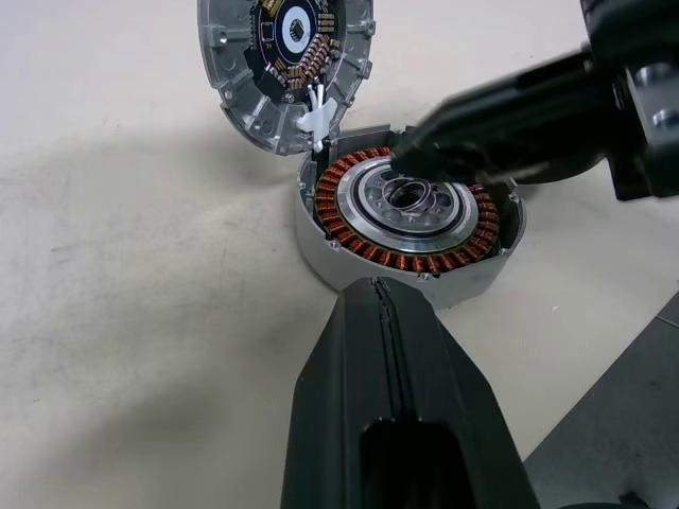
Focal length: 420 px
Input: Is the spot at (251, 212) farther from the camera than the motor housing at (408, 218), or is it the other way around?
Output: The spot at (251, 212), it's more distant.
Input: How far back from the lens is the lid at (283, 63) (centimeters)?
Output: The camera is 15.8 centimeters from the lid at (283, 63).
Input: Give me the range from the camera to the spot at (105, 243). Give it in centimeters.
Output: Somewhere near 17.5 centimeters.
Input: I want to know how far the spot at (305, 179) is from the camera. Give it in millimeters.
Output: 173 millimeters or so.
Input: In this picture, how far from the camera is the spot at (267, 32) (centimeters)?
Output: 14.7 centimeters from the camera.
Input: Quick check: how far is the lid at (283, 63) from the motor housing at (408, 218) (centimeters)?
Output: Straight line: 7.7 centimeters.
